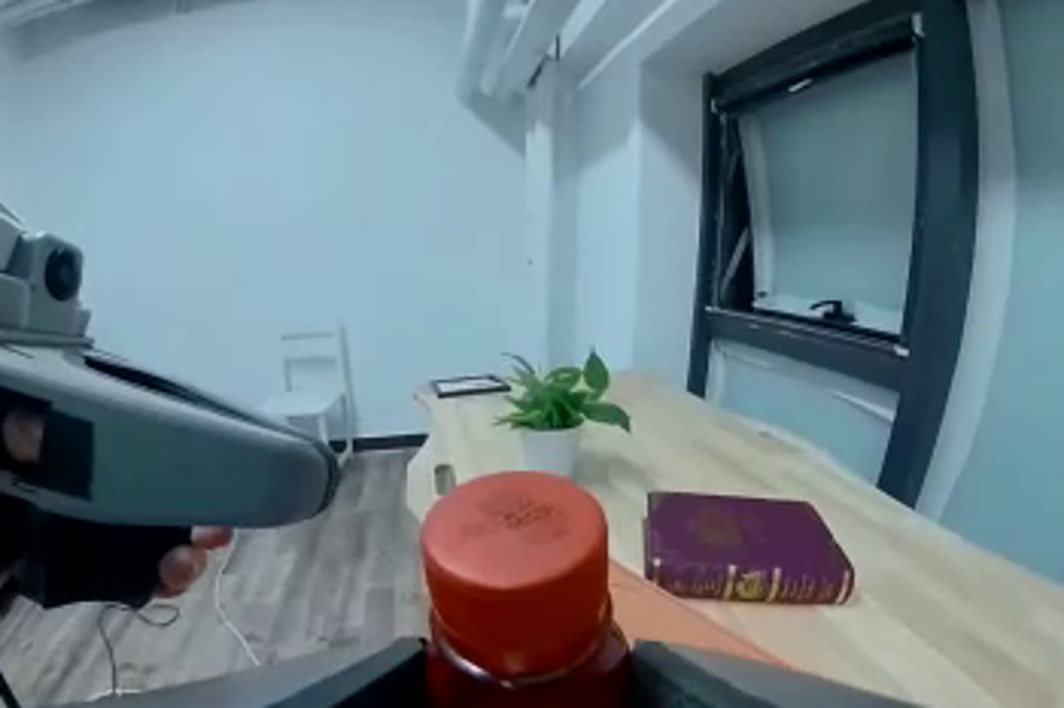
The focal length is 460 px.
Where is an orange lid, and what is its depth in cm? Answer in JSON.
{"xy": [518, 545], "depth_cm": 8.3}
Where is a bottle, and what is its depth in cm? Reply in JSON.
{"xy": [527, 645], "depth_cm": 7.9}
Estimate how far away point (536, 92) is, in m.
1.88
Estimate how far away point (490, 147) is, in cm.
228.2
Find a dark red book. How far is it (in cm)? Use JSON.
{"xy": [709, 545], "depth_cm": 47.6}
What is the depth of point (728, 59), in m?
1.23
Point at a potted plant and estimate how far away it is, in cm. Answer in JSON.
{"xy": [554, 402], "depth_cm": 68.7}
